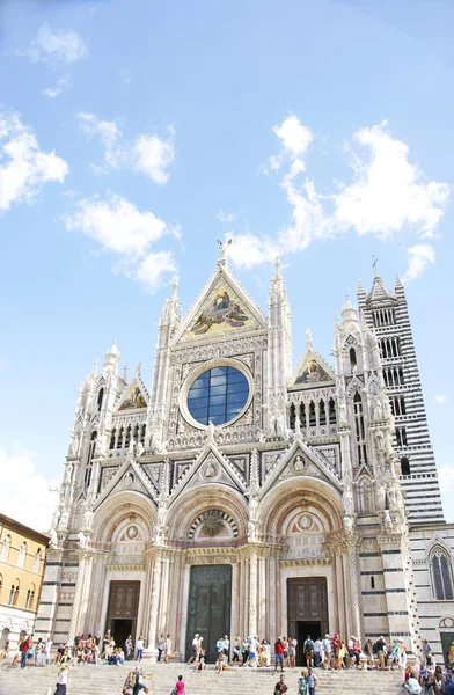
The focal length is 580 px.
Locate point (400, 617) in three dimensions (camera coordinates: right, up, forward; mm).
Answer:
(6391, -9983, 21484)

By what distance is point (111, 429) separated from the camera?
31.2 m

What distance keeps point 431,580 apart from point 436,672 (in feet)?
47.0

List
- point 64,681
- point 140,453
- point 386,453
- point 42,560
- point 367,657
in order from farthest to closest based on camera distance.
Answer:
1. point 42,560
2. point 140,453
3. point 386,453
4. point 367,657
5. point 64,681

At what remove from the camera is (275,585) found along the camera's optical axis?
24.2 meters

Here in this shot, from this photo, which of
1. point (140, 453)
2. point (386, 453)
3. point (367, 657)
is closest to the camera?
point (367, 657)

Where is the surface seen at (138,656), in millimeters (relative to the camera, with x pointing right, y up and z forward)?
(-3520, -12264, 23125)

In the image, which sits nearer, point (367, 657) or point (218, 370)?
point (367, 657)

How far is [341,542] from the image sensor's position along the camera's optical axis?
2345cm

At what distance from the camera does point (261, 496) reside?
2550cm

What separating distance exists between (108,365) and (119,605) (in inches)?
507

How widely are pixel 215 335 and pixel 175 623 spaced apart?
1433 centimetres

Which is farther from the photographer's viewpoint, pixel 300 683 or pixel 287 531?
pixel 287 531

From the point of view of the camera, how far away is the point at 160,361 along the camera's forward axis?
32.1 m

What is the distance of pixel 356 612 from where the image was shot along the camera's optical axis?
72.6ft

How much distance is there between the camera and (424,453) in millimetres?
36344

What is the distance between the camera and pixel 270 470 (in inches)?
1024

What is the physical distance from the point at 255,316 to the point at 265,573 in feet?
43.4

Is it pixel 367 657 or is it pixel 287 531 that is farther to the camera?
pixel 287 531

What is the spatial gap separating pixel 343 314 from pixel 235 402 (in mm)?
7314

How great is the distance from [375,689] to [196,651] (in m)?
6.97

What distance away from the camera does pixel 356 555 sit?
23.2 meters

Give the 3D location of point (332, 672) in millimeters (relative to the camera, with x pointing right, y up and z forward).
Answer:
(3411, -10457, 18734)
